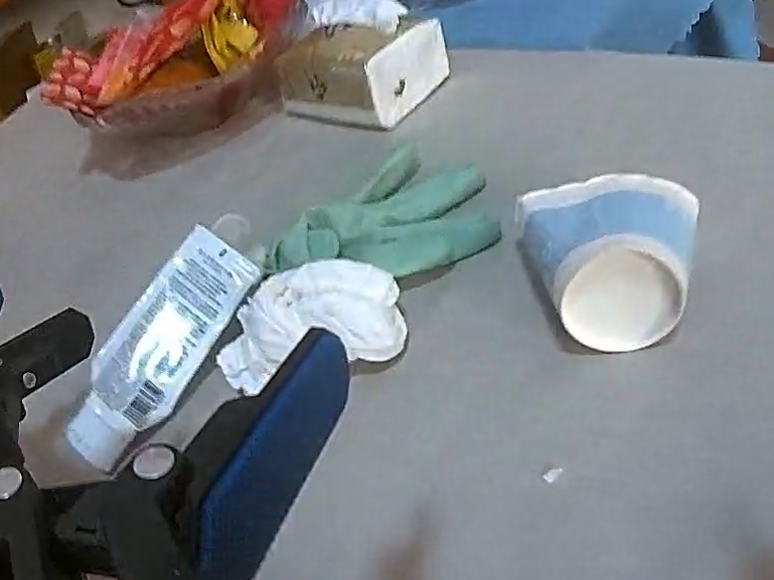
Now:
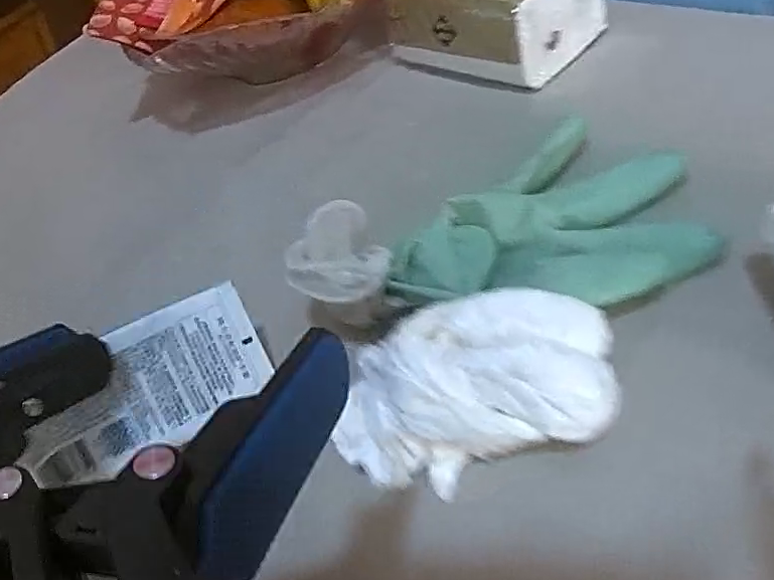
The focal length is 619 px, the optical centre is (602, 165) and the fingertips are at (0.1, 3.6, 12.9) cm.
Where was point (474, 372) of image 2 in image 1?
[303, 312]
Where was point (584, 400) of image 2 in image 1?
[375, 331]
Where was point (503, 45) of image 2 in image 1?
[361, 95]
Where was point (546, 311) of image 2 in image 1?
[351, 273]
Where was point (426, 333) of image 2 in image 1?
[277, 291]
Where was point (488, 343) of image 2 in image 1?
[311, 293]
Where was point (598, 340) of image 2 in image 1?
[388, 293]
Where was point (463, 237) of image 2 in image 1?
[315, 236]
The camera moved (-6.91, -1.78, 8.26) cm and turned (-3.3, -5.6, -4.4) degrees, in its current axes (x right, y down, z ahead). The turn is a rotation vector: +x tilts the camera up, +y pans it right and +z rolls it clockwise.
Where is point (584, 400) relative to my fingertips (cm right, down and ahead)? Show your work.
Same point in image 1: (375, 331)
Lens distortion: too large to triangulate
Depth ≈ 16.4 cm
Right of the camera ≈ -0.5 cm
Down from the camera ≈ 6.6 cm
Offset = (right, down, depth) - fingertips = (-0.5, 6.6, 16.4) - (0.1, 3.6, 12.9) = (-0.6, 3.0, 3.5) cm
Between the fingers? no
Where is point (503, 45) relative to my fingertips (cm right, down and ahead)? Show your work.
Same point in image 1: (361, 95)
Lens distortion: too large to triangulate
Depth ≈ 33.7 cm
Right of the camera ≈ -5.5 cm
Down from the camera ≈ -6.7 cm
Offset = (right, down, depth) - fingertips = (-5.5, -6.7, 33.7) - (0.1, 3.6, 12.9) = (-5.6, -10.3, 20.8) cm
Between the fingers? no
